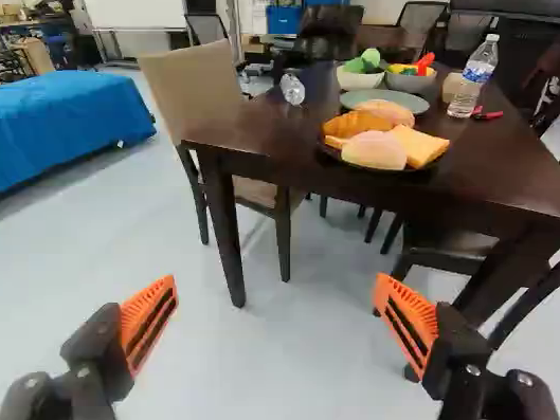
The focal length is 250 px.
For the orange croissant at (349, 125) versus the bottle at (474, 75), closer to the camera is the orange croissant.
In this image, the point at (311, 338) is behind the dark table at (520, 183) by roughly 44.6 cm.
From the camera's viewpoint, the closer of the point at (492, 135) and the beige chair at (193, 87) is the point at (492, 135).
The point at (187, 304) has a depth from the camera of 99.9 cm.
